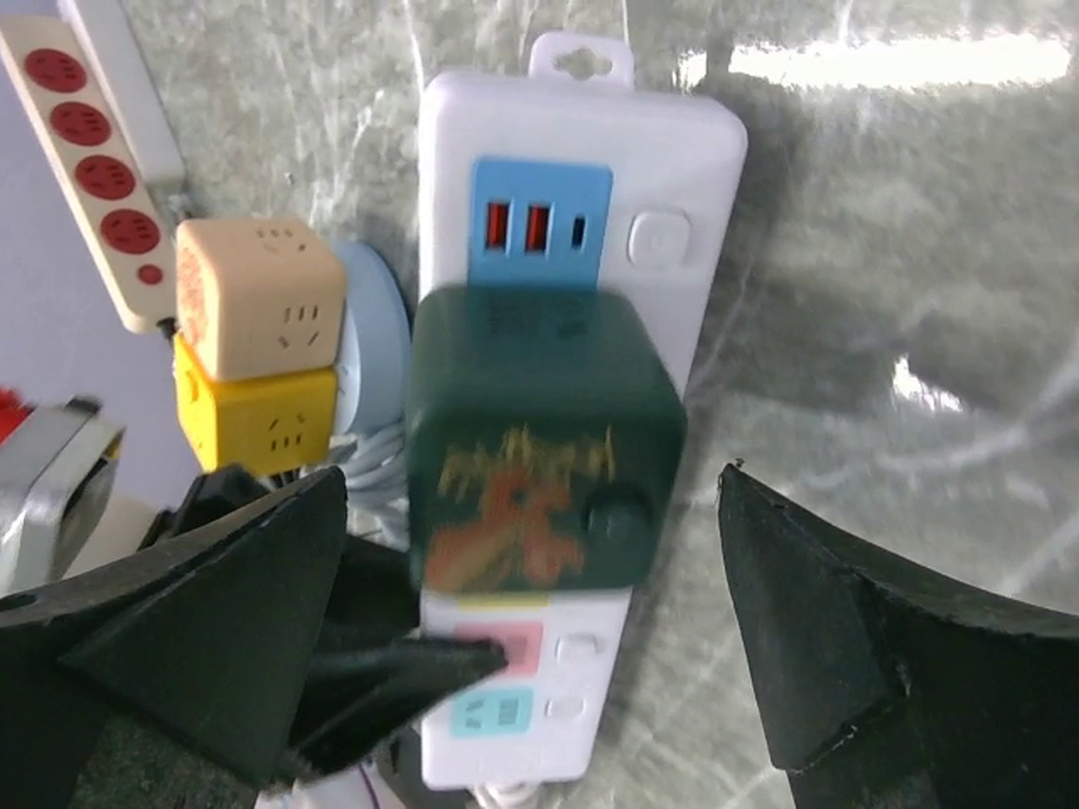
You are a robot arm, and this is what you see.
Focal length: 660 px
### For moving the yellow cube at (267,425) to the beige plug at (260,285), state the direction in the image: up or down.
up

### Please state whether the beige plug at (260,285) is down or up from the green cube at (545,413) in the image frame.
up

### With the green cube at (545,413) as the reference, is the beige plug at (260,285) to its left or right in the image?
left

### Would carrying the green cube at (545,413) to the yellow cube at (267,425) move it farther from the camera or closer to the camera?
farther

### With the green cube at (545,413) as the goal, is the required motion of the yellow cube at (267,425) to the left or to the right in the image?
right

